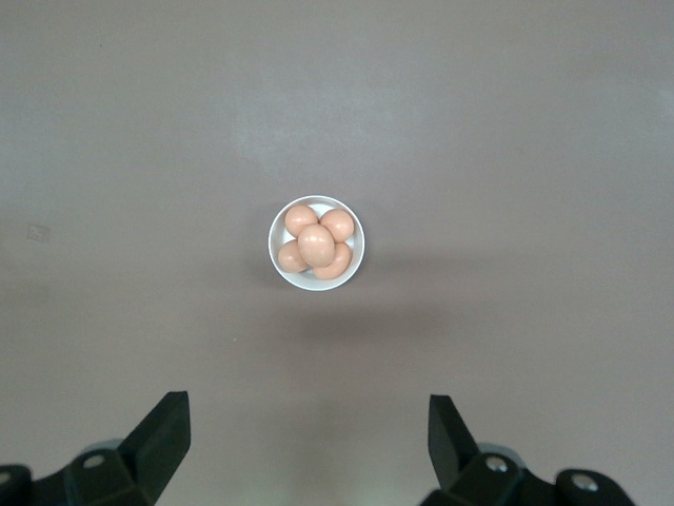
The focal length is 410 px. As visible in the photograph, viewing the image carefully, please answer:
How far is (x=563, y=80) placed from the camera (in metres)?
0.512

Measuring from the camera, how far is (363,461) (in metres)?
0.614

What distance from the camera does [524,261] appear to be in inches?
21.88

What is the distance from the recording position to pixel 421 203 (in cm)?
54.2

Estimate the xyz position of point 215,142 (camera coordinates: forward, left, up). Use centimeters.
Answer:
(52.9, 16.2, 14.5)

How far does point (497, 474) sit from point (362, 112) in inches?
19.03

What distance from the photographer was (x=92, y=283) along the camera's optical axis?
0.565 m

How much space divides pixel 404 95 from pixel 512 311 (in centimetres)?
32.8

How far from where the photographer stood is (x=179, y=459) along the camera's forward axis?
140mm

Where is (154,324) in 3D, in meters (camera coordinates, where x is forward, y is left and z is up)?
(0.576, 0.263, -0.099)

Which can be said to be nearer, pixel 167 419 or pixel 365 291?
pixel 167 419

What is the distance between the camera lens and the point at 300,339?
0.579 m

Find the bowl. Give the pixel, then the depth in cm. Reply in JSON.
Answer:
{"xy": [277, 237], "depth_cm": 52.5}

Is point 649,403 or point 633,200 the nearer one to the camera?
point 633,200

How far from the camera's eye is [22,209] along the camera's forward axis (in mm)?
547

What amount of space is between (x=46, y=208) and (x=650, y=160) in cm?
80.7

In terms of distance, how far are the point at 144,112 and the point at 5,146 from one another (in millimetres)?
193

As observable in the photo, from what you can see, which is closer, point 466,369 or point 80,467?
point 80,467
